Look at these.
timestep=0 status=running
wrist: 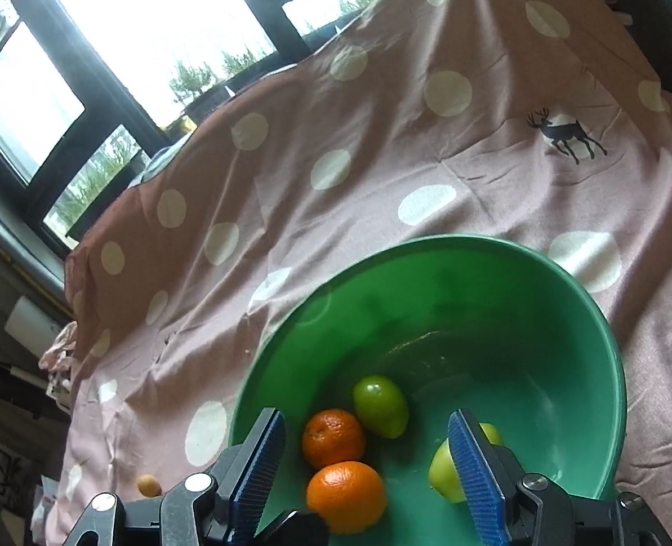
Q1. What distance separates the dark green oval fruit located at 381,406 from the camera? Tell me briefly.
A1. That's 20.0cm.

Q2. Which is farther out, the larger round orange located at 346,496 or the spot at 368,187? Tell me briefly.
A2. The spot at 368,187 is the more distant one.

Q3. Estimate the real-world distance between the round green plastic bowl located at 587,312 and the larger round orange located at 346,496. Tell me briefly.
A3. The distance is about 15.4cm.

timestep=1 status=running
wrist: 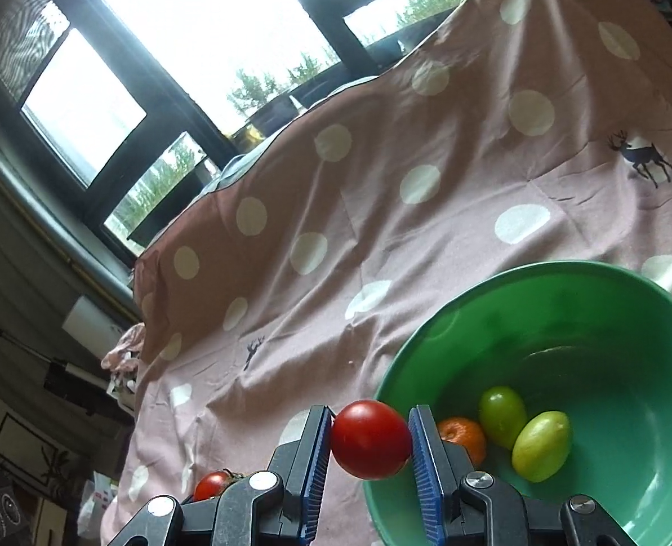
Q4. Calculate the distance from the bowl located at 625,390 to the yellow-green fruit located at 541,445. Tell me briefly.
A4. Somewhere around 7.7cm.

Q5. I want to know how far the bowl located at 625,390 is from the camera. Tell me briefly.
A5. 16.0cm, roughly.

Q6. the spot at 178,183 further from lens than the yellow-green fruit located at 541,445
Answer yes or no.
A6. Yes

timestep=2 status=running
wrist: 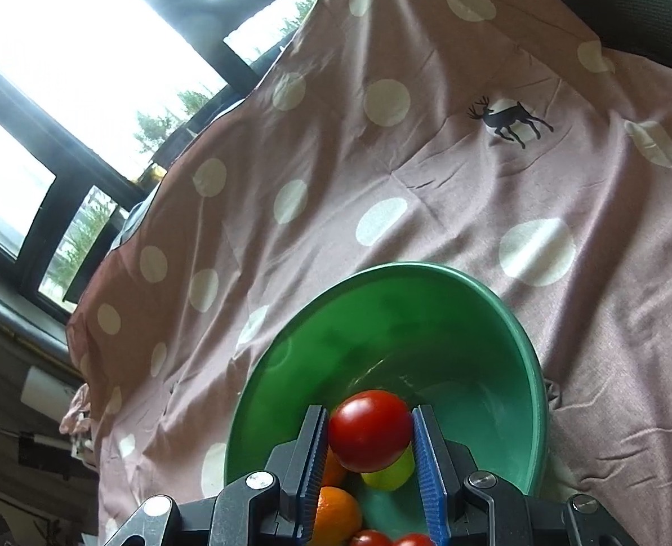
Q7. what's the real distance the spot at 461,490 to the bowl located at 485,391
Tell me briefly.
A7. They're about 13.8cm apart.

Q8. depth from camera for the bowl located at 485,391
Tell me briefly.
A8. I'd estimate 19.0cm.

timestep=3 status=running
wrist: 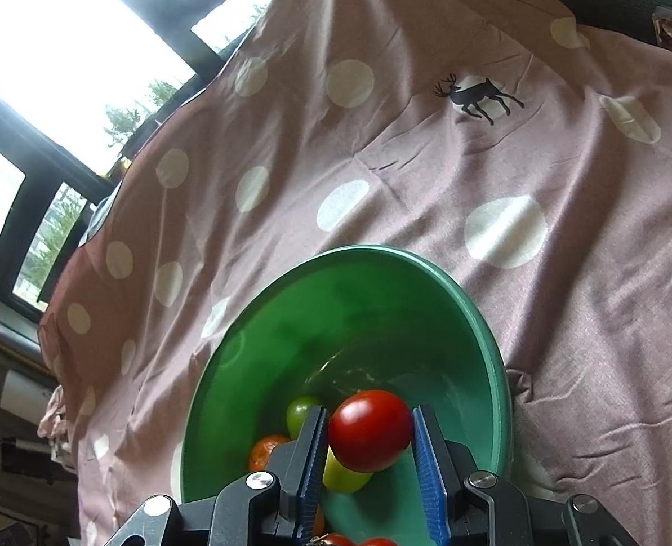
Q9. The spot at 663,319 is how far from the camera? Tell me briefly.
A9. About 13.0cm.

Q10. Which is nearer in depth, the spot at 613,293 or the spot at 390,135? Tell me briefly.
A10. Closer: the spot at 613,293

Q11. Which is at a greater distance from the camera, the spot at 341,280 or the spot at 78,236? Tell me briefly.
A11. The spot at 78,236 is farther.

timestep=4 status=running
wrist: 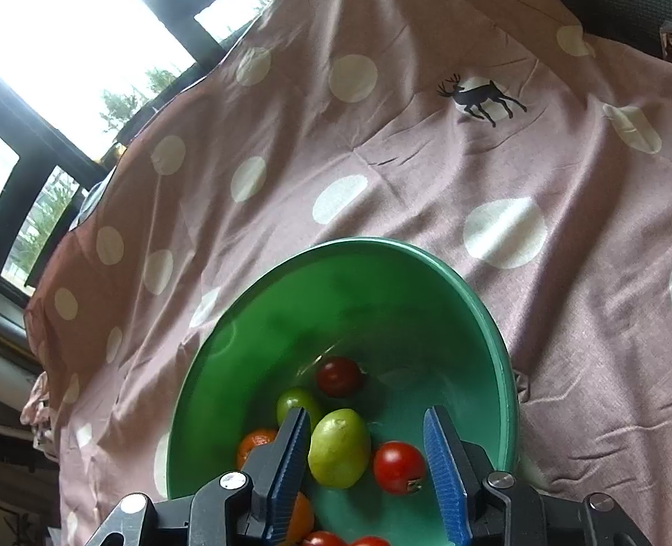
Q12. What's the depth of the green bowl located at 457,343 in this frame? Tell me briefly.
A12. About 17.5cm.

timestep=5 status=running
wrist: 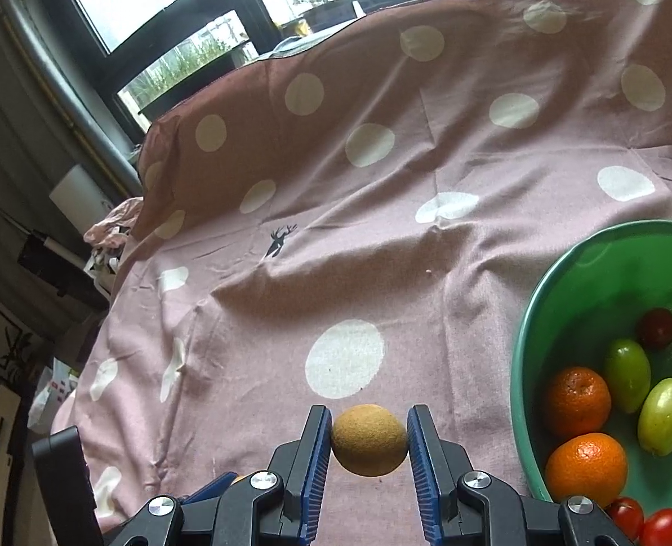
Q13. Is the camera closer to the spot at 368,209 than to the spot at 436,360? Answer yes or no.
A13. No

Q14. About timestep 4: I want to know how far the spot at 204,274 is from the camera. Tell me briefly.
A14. I'd estimate 44.6cm.

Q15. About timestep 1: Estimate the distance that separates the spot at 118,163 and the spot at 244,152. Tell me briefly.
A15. My estimate is 53.0cm.

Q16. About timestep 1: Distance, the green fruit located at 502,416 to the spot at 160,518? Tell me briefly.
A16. About 20.5cm, straight-line.

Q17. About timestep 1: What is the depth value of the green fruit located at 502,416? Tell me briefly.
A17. Somewhere near 19.2cm.

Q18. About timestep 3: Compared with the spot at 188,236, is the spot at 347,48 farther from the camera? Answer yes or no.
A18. No

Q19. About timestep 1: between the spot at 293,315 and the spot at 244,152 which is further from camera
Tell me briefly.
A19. The spot at 244,152 lies farther out.

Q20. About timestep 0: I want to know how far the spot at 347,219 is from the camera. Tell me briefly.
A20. Looks like 42.2cm.

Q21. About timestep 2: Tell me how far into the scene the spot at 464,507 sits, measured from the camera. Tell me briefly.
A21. It's about 6.6cm away.

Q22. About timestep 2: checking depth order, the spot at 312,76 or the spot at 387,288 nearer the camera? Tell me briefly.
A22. I'd say the spot at 387,288.

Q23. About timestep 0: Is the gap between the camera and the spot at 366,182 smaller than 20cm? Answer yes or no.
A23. No

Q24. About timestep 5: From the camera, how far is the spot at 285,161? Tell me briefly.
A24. Depth: 54.1cm.

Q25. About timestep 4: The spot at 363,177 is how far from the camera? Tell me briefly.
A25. I'd estimate 36.2cm.

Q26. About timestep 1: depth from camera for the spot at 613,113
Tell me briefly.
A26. It's roughly 31.0cm from the lens.

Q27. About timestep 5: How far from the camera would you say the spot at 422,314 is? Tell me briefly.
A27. 26.0cm or so.

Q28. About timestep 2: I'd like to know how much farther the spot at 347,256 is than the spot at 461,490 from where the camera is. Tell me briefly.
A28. 31.6cm more distance.

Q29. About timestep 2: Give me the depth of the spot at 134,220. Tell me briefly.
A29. 68.0cm or so.

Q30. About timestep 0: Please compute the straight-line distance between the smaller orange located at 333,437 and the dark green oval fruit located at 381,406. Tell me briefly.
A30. 3.6cm

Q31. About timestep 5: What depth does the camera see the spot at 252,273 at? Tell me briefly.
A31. Looks like 34.5cm.

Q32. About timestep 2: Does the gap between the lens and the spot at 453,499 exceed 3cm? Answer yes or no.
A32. Yes

